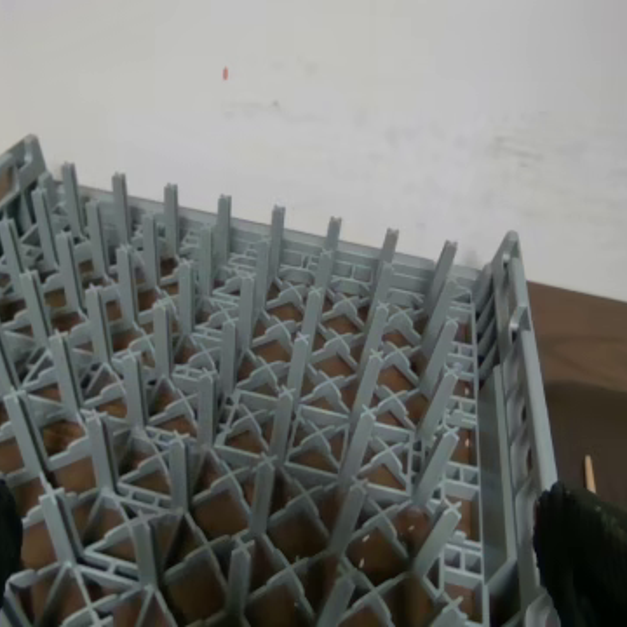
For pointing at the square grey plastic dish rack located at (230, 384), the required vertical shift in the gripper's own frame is down.
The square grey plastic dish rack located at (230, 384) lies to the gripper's left.
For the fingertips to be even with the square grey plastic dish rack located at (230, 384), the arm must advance 315 millimetres.
